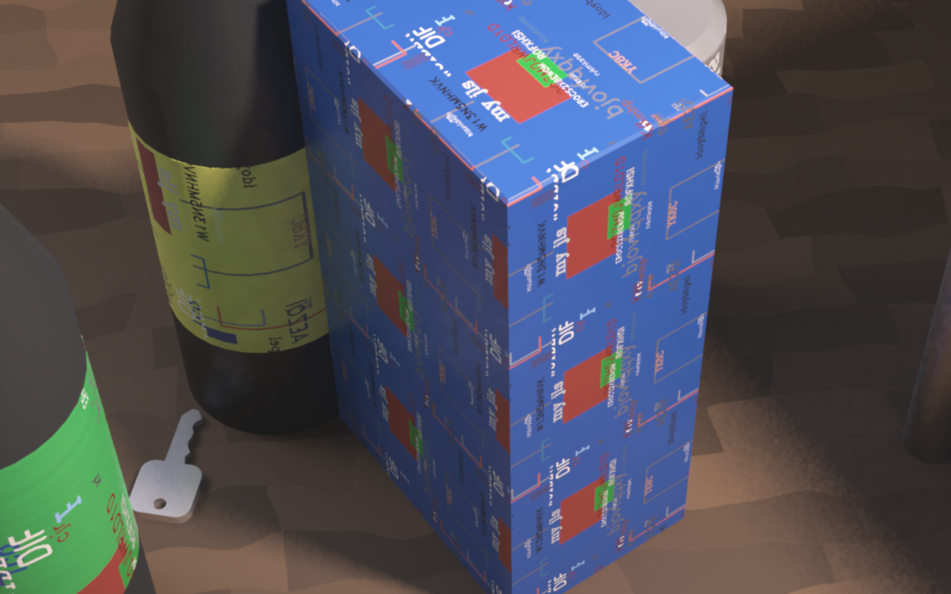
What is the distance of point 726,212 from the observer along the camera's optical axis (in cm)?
61.3

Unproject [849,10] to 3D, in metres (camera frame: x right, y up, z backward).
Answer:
(0.140, 0.108, -0.680)

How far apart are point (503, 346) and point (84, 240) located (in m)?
0.24

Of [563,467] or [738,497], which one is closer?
[563,467]

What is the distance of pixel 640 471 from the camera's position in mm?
495

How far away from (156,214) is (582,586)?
0.16m

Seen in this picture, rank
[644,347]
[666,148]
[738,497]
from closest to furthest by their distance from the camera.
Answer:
[666,148] → [644,347] → [738,497]

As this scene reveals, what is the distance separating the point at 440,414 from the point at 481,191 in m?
0.10

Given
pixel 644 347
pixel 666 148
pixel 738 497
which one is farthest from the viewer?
pixel 738 497

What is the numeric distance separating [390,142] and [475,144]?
0.113ft

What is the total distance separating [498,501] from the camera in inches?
18.52

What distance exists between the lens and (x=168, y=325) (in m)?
0.58

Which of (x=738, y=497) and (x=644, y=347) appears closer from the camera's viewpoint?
(x=644, y=347)

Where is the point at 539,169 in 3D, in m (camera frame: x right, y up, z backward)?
(0.014, 0.027, -0.387)

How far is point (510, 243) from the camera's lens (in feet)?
1.28

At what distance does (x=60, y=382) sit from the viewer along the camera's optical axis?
16.05 inches

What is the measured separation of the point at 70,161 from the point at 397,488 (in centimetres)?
18.5

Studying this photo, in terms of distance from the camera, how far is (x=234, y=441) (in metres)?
0.55

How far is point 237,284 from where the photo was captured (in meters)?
0.50

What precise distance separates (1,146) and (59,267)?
0.24 meters

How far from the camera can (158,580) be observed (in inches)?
20.53

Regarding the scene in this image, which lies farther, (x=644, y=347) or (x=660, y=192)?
(x=644, y=347)

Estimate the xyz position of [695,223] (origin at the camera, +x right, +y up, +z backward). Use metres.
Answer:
(0.052, 0.018, -0.430)
